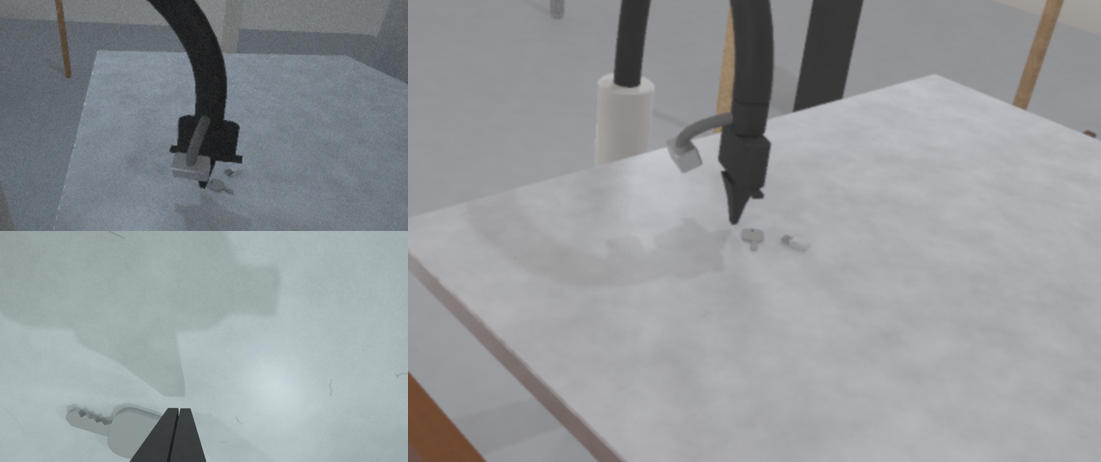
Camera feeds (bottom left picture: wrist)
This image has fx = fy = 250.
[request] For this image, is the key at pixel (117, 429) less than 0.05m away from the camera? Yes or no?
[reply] No.
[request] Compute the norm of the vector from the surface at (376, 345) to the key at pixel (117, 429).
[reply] Approximately 110mm.
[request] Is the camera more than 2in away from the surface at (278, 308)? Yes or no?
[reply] Yes.
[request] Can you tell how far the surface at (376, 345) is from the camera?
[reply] Approximately 94mm.
